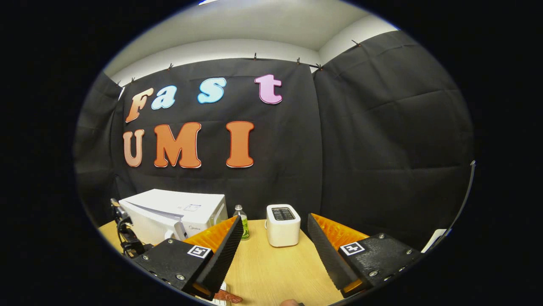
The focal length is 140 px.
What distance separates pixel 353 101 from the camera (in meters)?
0.70

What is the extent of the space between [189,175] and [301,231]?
0.75 meters

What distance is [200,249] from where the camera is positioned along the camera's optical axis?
0.07 meters

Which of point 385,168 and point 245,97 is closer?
point 385,168

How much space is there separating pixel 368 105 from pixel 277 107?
61.1 centimetres

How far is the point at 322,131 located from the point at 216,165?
83.0 centimetres

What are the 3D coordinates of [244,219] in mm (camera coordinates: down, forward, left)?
(317, 528, 123)

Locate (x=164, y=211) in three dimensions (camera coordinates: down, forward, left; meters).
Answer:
(0.208, 0.305, 0.357)

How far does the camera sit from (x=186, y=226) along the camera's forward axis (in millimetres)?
287

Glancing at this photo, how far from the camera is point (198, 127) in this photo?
29.61 inches

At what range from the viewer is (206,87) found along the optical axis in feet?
2.48

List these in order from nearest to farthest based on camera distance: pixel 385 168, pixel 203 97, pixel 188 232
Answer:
pixel 188 232, pixel 385 168, pixel 203 97

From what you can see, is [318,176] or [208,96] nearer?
[208,96]

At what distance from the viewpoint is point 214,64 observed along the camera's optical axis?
76.3 centimetres

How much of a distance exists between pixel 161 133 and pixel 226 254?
3.153ft

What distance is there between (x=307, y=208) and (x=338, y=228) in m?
0.94

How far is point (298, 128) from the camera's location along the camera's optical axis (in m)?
0.94

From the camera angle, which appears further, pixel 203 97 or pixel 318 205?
pixel 318 205

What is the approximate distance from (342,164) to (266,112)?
0.65 metres

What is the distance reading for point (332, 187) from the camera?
87.6 cm

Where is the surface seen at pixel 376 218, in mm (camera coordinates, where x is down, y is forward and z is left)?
(380, 501, -560)

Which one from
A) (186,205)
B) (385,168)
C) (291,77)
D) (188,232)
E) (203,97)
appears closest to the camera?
(188,232)

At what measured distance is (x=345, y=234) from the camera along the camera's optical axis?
0.295 feet
